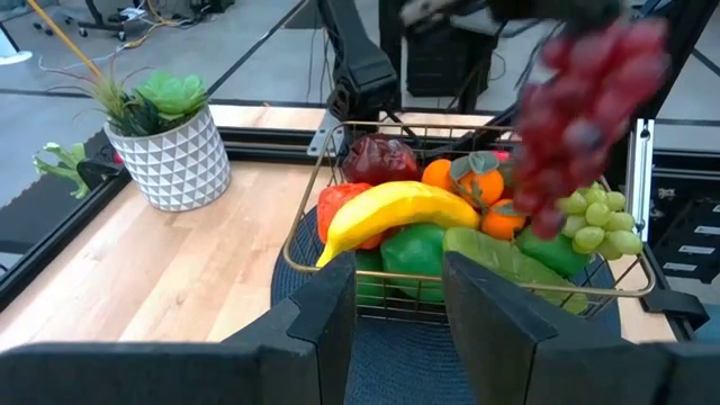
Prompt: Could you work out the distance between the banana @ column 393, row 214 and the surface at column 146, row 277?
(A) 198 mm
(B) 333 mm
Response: (B)

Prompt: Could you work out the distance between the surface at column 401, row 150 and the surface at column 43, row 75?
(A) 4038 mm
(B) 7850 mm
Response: (A)

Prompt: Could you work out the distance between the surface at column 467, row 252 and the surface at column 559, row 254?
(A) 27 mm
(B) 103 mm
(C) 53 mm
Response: (B)

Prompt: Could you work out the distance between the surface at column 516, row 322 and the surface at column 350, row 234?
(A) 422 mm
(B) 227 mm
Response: (B)

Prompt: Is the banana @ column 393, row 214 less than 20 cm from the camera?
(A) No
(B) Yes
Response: (A)

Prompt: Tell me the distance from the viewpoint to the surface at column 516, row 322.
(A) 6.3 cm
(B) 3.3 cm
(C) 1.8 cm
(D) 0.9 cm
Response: (A)

